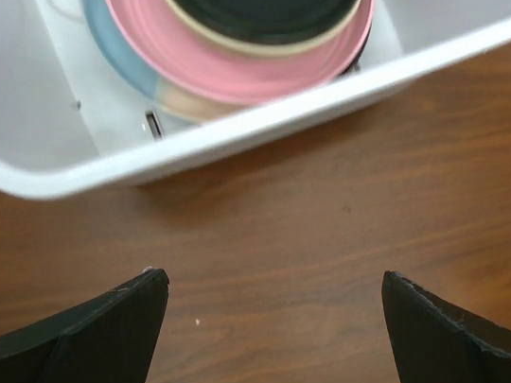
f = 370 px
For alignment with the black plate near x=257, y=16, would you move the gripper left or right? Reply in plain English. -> Looks like left.
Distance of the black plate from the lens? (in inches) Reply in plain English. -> Depth: 9.7 inches.
